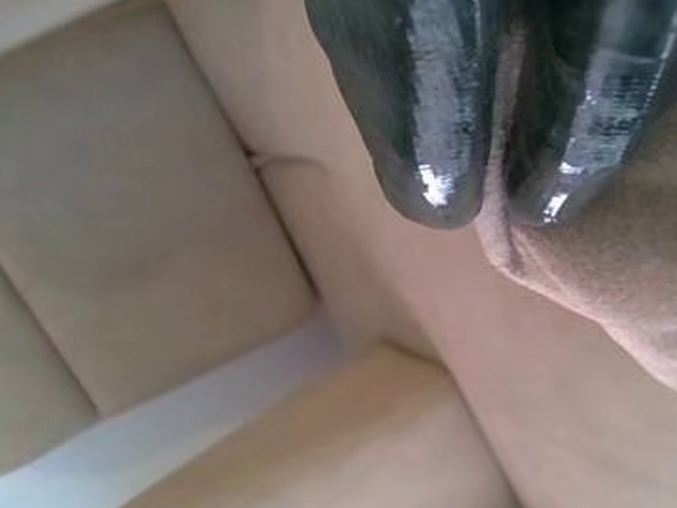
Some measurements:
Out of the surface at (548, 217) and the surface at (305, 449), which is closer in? The surface at (548, 217).
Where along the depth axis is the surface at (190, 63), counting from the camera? About 1.065 m.
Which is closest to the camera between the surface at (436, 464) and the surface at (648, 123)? The surface at (648, 123).
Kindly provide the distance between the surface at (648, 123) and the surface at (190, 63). About 1.052 m.
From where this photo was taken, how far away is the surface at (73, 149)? About 1.054 m.
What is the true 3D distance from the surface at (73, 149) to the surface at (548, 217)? About 1.042 m.
